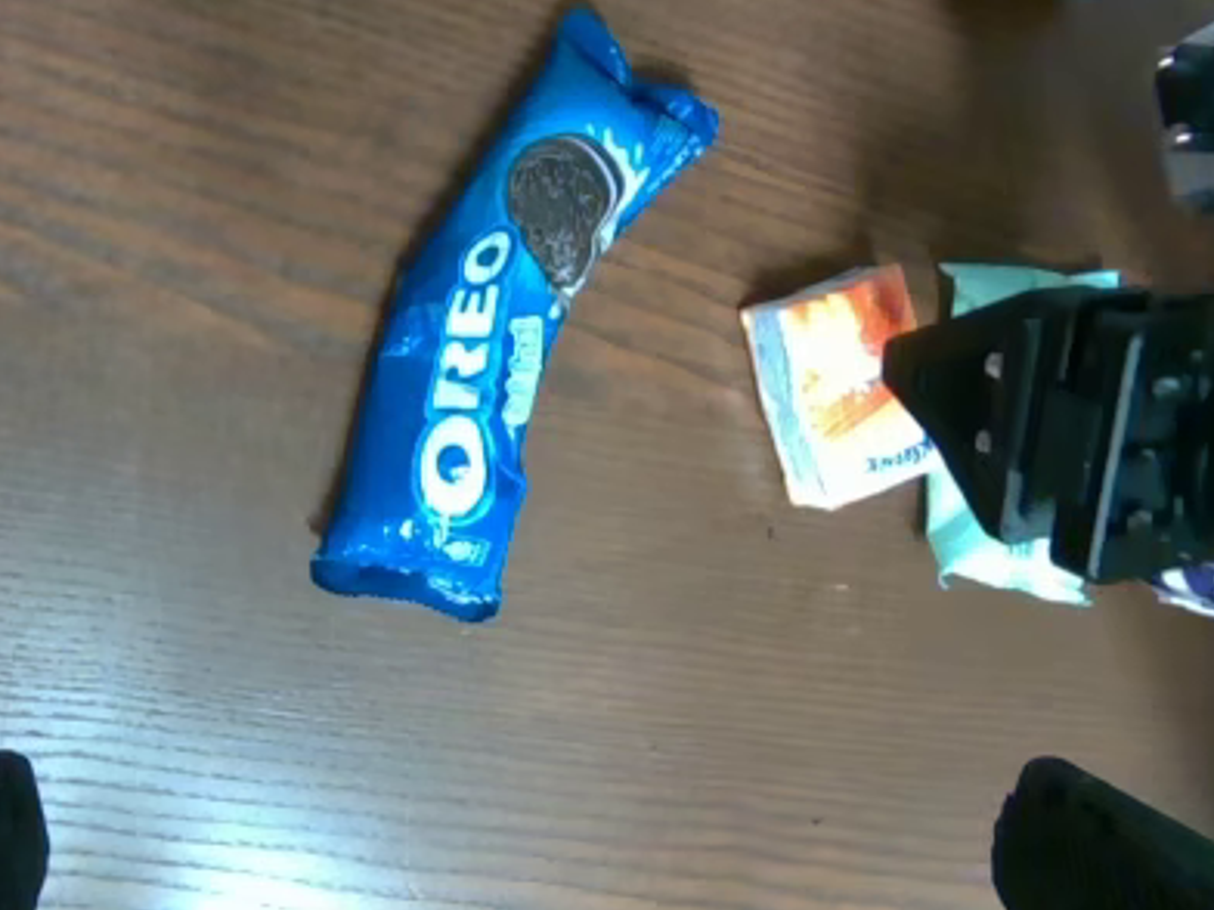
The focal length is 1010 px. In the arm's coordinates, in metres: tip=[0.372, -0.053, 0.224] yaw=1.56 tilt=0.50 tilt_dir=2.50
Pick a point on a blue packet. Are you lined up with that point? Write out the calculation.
Blue packet: pixel (608, 131)
Going straight down, the gripper lands at: (283, 522)
Gap right in the image ≈ 0.093 m
Gap up in the image ≈ 0.121 m
Image right, in the arm's axes = (cos(yaw), sin(yaw)) = (cos(1.56), sin(1.56)) = (0.011, 1.000)
Image up, in the arm's axes = (-sin(yaw), cos(yaw)) = (-1.000, 0.011)
Move = gap right × image right + gap up × image up = 0.093 × (0.011, 1.000) + 0.121 × (-1.000, 0.011) = (-0.120, 0.094) m
New position = tip + move = (0.372, -0.053) + (-0.120, 0.094) = (0.252, 0.041) m
Length of the move = √((-0.120)² + 0.094²) = 0.152 m
Lined up (within 0.02 m)? 0.152 ≥ 0.02, so no
